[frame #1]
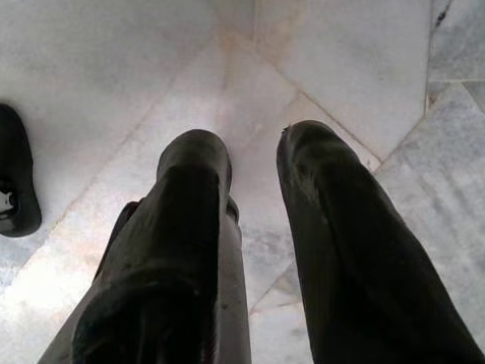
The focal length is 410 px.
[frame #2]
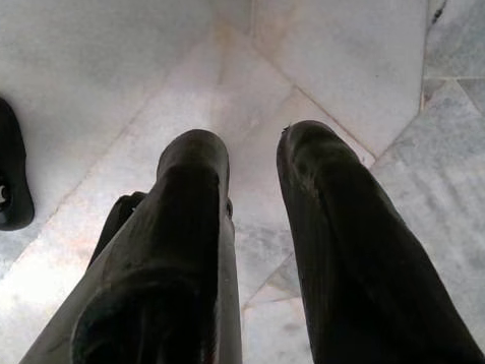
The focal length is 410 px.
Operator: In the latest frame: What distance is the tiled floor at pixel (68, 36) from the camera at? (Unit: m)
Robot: 0.578
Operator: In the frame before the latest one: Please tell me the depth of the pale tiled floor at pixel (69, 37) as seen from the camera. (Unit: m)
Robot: 0.583
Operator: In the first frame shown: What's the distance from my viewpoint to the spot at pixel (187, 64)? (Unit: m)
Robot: 0.593
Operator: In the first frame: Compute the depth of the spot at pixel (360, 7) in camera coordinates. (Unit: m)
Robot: 0.592
